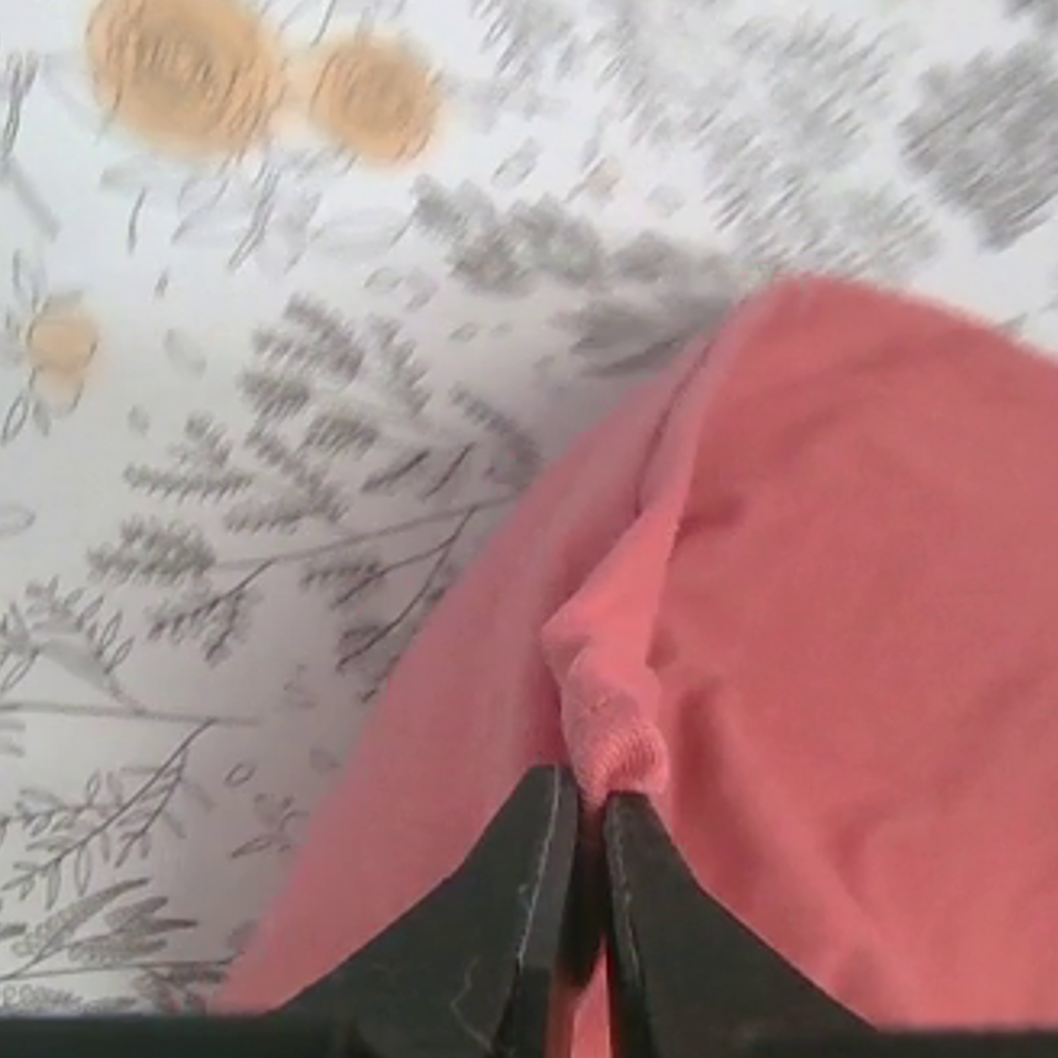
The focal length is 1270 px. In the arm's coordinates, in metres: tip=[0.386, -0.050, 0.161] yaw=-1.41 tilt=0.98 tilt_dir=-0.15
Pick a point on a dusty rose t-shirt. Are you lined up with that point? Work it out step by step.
Dusty rose t-shirt: pixel (1053, 701)
Where the gripper would land if lowered vertically: (320, 751)
Offset right in the picture ~ 0.202 m
Offset up in the picture ~ 0.011 m
Picture right, in the arm's axes = (cos(yaw), sin(yaw)) = (cos(-1.41), sin(-1.41)) = (0.160, -0.987)
Picture up, in the arm's axes = (-sin(yaw), cos(yaw)) = (0.987, 0.160)
Move = offset right * picture right + offset up * picture up = 0.202 * (0.160, -0.987) + 0.011 * (0.987, 0.160) = (0.043, -0.198) m
New position = tip + move = (0.386, -0.050) + (0.043, -0.198) = (0.429, -0.248) m
Distance to move = sqrt(0.043**2 + (-0.198)**2) = 0.203 m
Lined up (within 0.02 m)? 0.203 >= 0.02, so no
